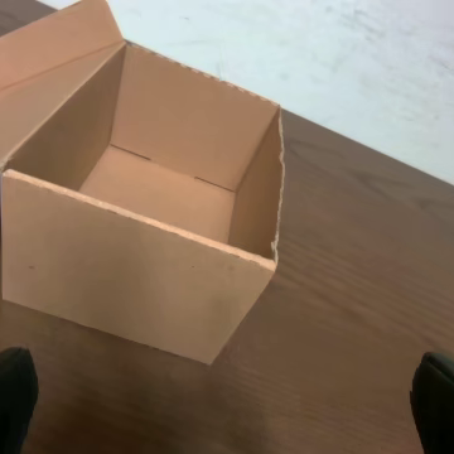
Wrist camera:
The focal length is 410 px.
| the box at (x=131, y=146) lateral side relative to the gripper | Left. |
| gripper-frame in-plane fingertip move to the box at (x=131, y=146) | Left 8.4 cm and down 2.7 cm. |
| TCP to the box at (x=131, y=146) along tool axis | 30.3 cm. |
